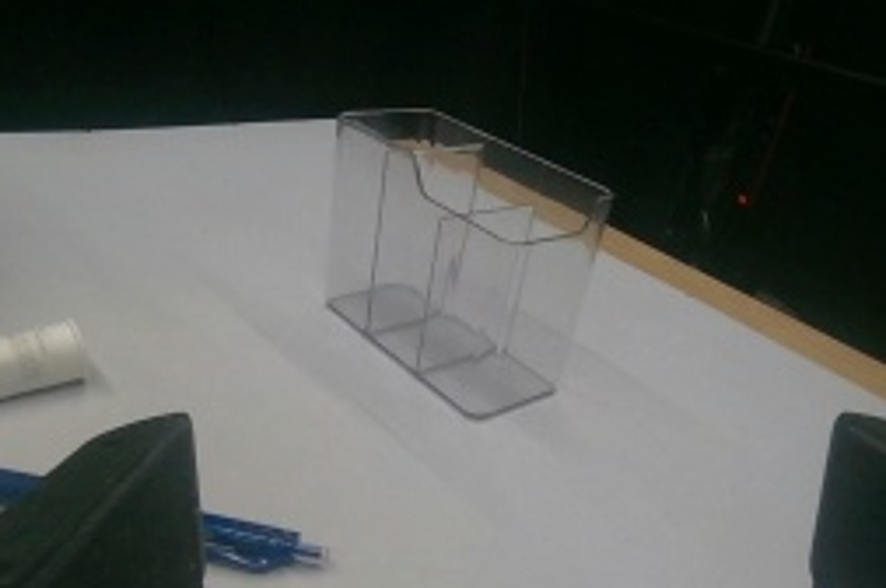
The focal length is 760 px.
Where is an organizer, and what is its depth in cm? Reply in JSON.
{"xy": [467, 229], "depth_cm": 30.5}
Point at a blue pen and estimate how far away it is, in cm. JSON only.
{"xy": [253, 547], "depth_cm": 24.7}
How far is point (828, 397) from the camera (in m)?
0.404
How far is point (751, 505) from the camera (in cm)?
31.7
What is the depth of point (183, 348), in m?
0.355
